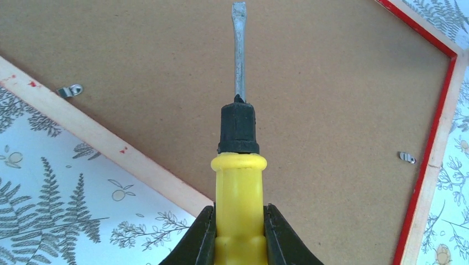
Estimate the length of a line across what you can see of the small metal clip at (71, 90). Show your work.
Real size: about 1.7 cm
Endpoints: (58, 94), (82, 88)
Apparent size = sqrt((82 - 58)^2 + (94 - 88)^2) = 25 px
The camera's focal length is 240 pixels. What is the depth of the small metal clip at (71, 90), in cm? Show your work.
Depth = focal length * real size / apparent size = 240 * 1.7 / 25 = 16.3 cm
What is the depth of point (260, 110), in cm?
20.9
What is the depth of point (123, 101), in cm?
18.1
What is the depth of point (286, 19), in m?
0.244
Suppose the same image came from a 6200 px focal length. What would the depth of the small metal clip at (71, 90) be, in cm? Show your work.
Depth = focal length * real size / apparent size = 6200 * 1.7 / 25 = 421.6 cm
